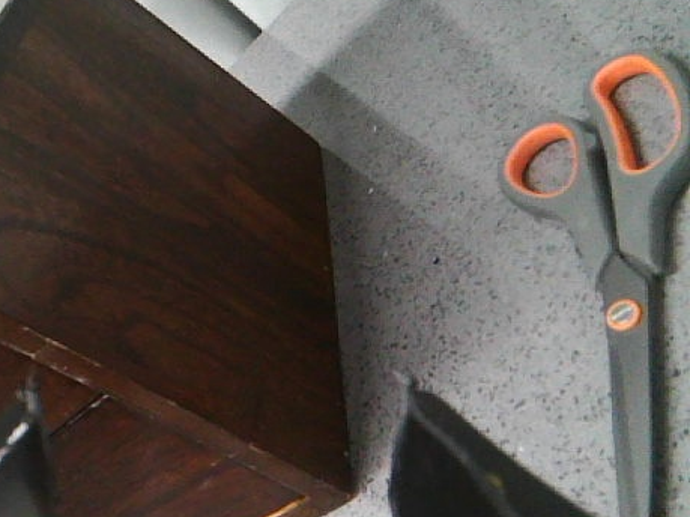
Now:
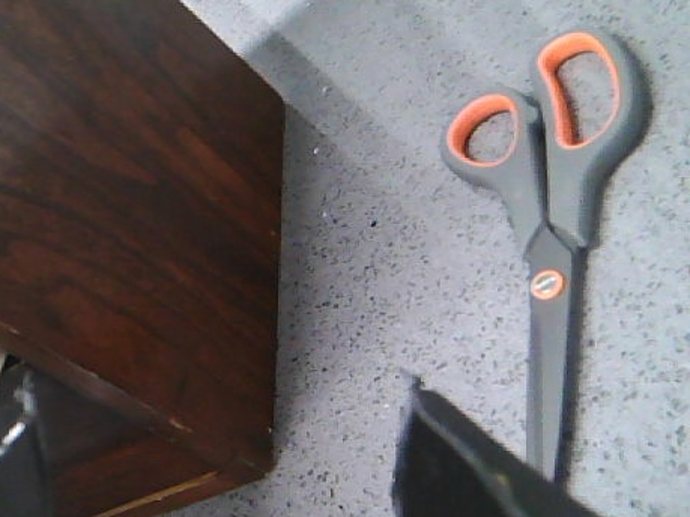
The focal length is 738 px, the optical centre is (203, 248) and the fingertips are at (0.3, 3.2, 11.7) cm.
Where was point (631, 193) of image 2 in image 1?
out of view
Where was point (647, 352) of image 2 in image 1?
out of view
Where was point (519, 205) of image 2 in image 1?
[586, 233]
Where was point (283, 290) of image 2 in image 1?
[349, 333]
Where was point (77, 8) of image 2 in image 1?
[122, 74]
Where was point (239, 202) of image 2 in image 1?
[289, 240]
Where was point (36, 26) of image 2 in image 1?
[88, 92]
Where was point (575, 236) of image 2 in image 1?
[647, 263]
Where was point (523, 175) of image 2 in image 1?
[588, 202]
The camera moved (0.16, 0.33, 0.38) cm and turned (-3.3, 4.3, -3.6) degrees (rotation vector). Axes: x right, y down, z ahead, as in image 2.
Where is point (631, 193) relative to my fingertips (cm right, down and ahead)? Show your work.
Same point in image 1: out of view, so can't triangulate
Estimated depth ≈ 25.3 cm
Right of the camera ≈ 14.5 cm
Down from the camera ≈ -1.9 cm
Offset = (right, down, depth) - fingertips = (14.5, -1.9, 25.3) - (0.3, 3.2, 11.7) = (14.2, -5.1, 13.6) cm
Between the fingers? no
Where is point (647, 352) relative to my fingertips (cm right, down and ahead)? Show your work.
Same point in image 1: out of view, so can't triangulate
Estimated depth ≈ 22.0 cm
Right of the camera = (x - centre x) · depth / focal length = (647 - 203) · 22.0 / 738 = 13.2 cm
Down from the camera = (y - centre y) · depth / focal length = (352 - 248) · 22.0 / 738 = 3.1 cm
Offset = (right, down, depth) - fingertips = (13.2, 3.1, 22.0) - (0.3, 3.2, 11.7) = (12.9, -0.1, 10.3) cm
Between the fingers? no
